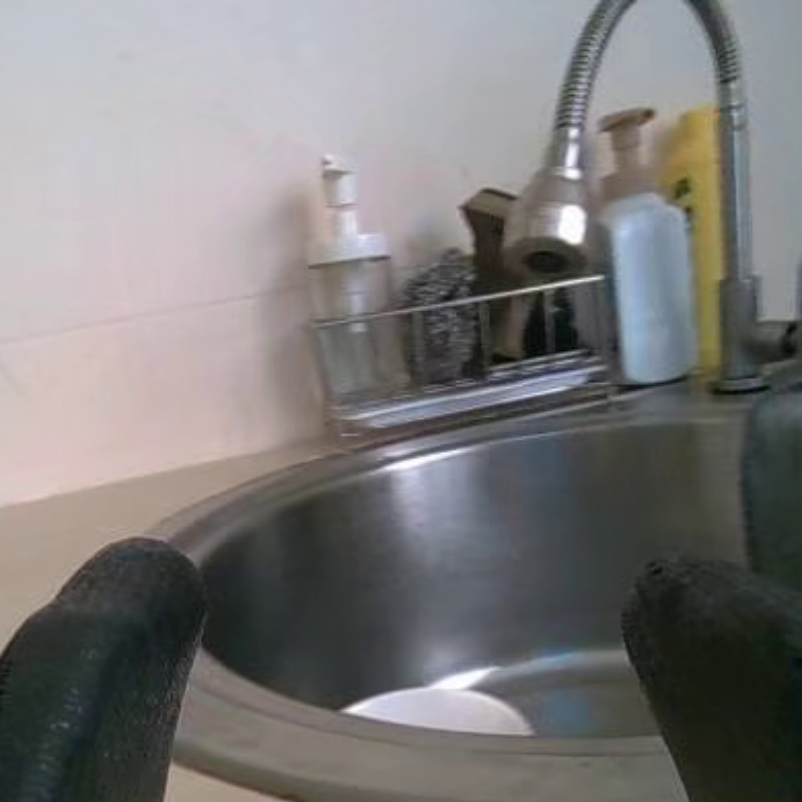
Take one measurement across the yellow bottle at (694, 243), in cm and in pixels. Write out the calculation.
Real span ~ 18.7 cm
Edge pixels: (688, 112), (700, 369)
Span in the image = sqrt((700 - 688)**2 + (369 - 112)**2) = 257 px
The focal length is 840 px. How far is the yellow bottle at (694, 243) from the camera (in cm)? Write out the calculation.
Depth = focal length * real span / span in the image = 840 * 18.7 / 257 = 61.1 cm
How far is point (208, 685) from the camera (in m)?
0.236
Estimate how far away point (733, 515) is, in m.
0.507
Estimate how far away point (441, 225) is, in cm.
61.1
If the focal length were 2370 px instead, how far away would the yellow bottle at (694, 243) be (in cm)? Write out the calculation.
Depth = focal length * real span / span in the image = 2370 * 18.7 / 257 = 172.4 cm
